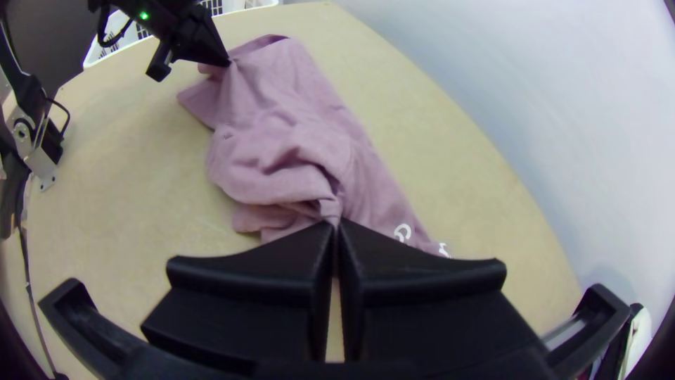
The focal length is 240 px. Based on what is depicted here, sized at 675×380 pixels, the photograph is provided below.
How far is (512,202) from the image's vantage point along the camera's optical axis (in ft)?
0.93

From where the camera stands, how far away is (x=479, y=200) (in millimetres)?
273

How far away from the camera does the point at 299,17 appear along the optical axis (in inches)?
18.35

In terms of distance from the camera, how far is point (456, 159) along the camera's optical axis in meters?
0.31

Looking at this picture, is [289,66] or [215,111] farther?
[289,66]

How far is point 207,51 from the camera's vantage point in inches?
9.35

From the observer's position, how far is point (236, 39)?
1.252ft

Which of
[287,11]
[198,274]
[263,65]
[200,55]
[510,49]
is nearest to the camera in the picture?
[198,274]

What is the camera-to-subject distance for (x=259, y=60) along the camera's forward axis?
0.29 meters

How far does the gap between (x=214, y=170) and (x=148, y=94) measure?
0.689ft

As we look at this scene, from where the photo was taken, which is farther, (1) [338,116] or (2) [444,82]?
(2) [444,82]

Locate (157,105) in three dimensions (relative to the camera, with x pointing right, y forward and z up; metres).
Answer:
(-0.257, 0.266, 0.080)

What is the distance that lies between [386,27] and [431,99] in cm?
28.4

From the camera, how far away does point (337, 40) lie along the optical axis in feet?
1.40

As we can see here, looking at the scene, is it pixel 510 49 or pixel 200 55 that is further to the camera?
pixel 510 49

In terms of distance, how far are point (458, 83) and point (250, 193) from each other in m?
0.45

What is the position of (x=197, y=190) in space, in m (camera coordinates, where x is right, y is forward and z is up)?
(-0.144, 0.216, -0.030)

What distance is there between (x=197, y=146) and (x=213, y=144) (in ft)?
0.11

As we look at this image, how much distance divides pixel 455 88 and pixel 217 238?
49.1cm

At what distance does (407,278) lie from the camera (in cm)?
3.8

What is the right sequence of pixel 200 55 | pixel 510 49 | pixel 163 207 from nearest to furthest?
1. pixel 163 207
2. pixel 200 55
3. pixel 510 49

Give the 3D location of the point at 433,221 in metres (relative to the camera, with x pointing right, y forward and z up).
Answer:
(0.105, 0.246, -0.066)

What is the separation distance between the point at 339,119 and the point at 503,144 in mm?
346
